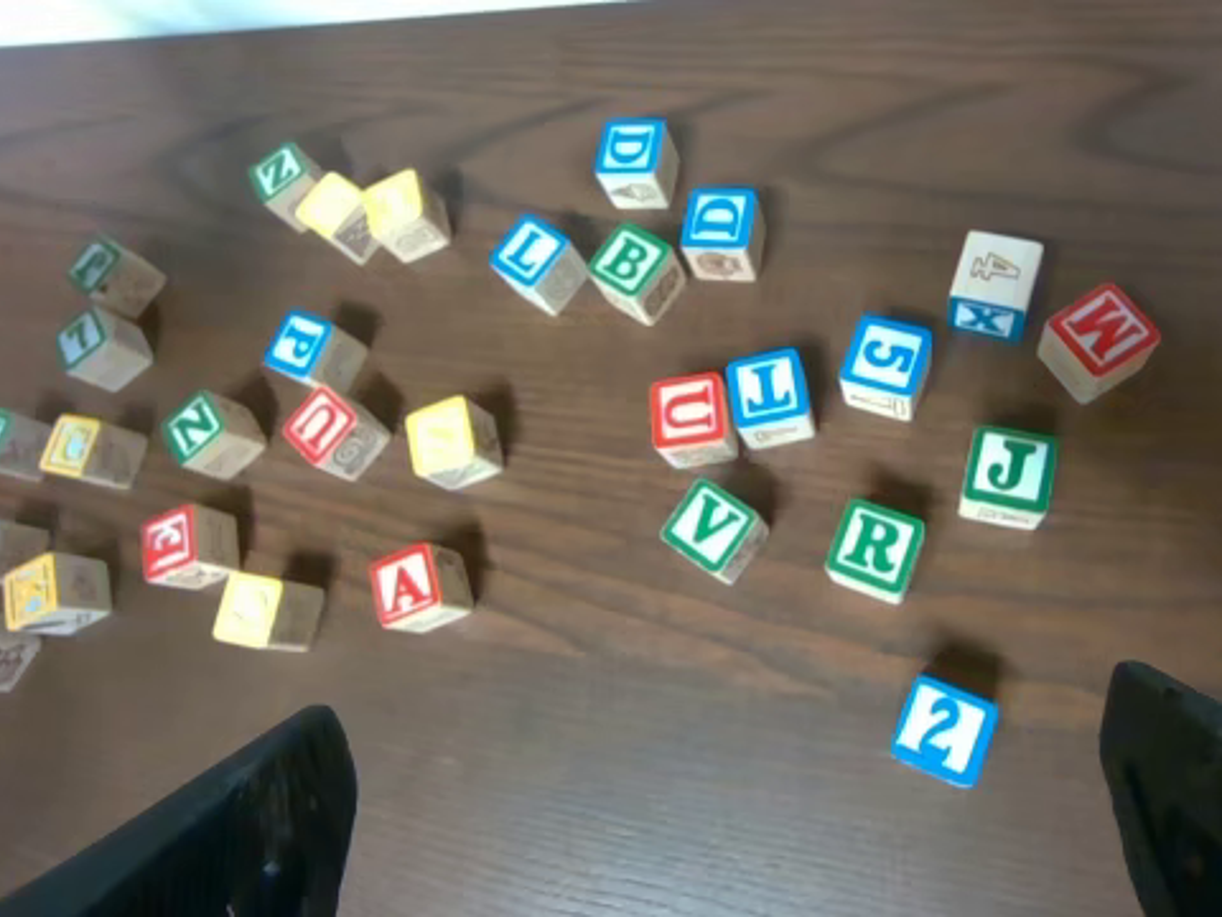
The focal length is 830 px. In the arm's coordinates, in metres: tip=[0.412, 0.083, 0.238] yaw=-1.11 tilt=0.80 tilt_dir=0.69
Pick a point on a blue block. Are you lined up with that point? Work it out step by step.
Blue block: pixel (948, 717)
Where the gripper would land, going straight down: (847, 756)
Gap right in the image ≈ 0.038 m
Gap up in the image ≈ 0.014 m
Image right, in the arm's axes = (cos(yaw), sin(yaw)) = (cos(-1.11), sin(-1.11)) = (0.445, -0.896)
Image up, in the arm's axes = (-sin(yaw), cos(yaw)) = (0.896, 0.445)
Move = gap right × image right + gap up × image up = 0.038 × (0.445, -0.896) + 0.014 × (0.896, 0.445) = (0.029, -0.028) m
New position = tip + move = (0.412, 0.083) + (0.029, -0.028) = (0.441, 0.055) m
Length of the move = √(0.029² + (-0.028)²) = 0.040 m
Lined up (within 0.02 m)? 0.040 ≥ 0.02, so no
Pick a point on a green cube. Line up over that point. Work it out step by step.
Green cube: pixel (1009, 457)
Where the gripper would land, going straight down: (847, 756)
Gap right in the image ≈ 0.068 m
Gap up in the image ≈ 0.105 m
Image right, in the arm's axes = (cos(yaw), sin(yaw)) = (cos(-1.11), sin(-1.11)) = (0.445, -0.896)
Image up, in the arm's axes = (-sin(yaw), cos(yaw)) = (0.896, 0.445)
Move = gap right × image right + gap up × image up = 0.068 × (0.445, -0.896) + 0.105 × (0.896, 0.445) = (0.124, -0.014) m
New position = tip + move = (0.412, 0.083) + (0.124, -0.014) = (0.536, 0.069) m
Length of the move = √(0.124² + (-0.014)²) = 0.125 m
Lined up to begin with (within 0.02 m)? 0.125 ≥ 0.02, so no
